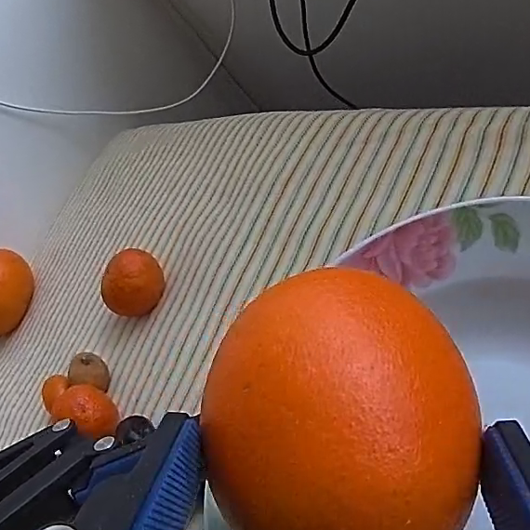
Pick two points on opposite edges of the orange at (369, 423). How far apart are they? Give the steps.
Real span ≈ 5.6 cm
Edges: (201, 422), (480, 425)
Apparent span = √((480 − 201)² + (425 − 422)²) = 279 px
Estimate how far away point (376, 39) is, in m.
0.437
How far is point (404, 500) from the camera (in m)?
0.095
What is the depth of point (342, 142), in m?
0.305
